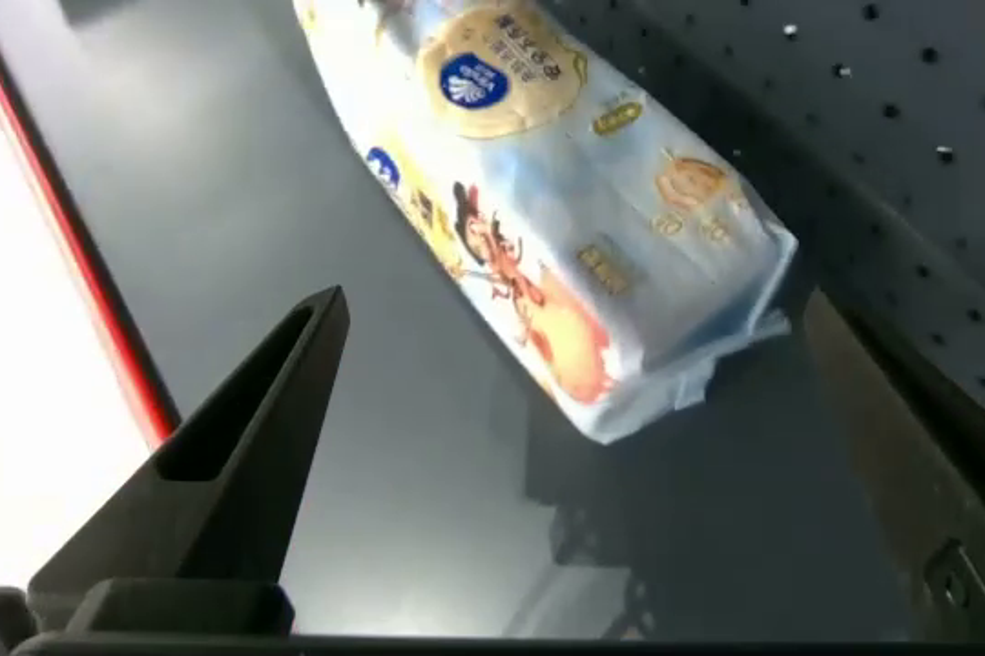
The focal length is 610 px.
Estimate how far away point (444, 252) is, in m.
0.24
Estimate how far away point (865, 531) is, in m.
0.24
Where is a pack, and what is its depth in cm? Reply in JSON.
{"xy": [548, 217], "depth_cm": 18.2}
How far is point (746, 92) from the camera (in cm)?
26.9
